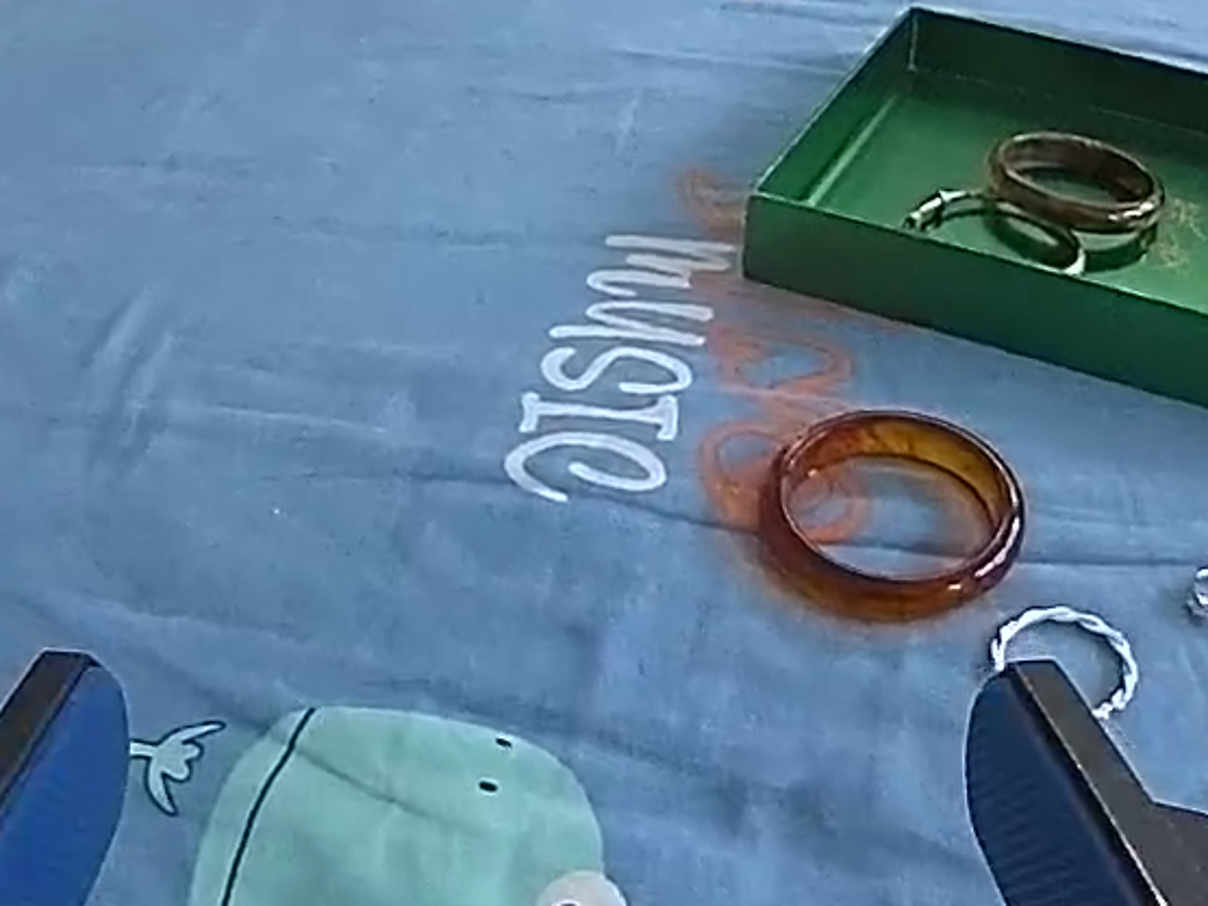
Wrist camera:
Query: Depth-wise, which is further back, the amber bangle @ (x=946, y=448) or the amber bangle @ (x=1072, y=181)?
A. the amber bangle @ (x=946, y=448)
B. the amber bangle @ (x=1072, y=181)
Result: B. the amber bangle @ (x=1072, y=181)
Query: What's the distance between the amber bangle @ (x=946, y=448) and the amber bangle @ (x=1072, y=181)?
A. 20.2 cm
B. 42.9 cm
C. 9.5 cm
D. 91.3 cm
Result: A. 20.2 cm
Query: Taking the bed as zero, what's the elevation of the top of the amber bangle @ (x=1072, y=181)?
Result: 1.6 cm
